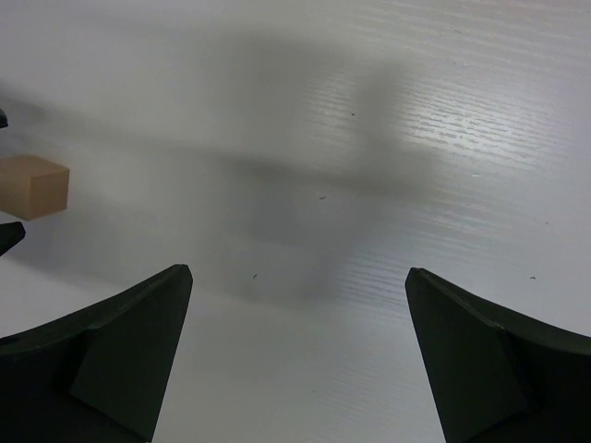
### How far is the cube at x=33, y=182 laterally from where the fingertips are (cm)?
15.4 cm to the left.

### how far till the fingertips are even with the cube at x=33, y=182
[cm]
Roughly 7.7 cm.

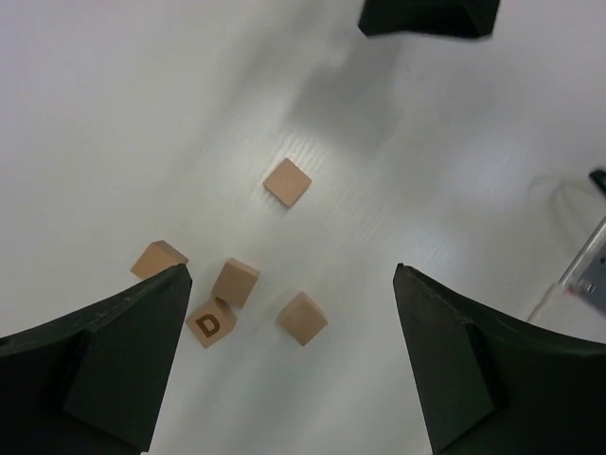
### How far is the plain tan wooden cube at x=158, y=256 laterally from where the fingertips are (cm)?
11.3 cm to the left.

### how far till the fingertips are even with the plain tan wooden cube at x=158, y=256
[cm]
Roughly 9.6 cm.

